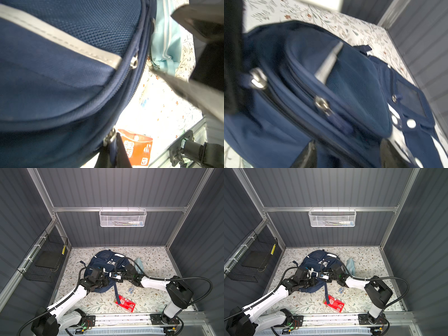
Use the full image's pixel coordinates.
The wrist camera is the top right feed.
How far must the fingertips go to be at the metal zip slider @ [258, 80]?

8.9 cm.

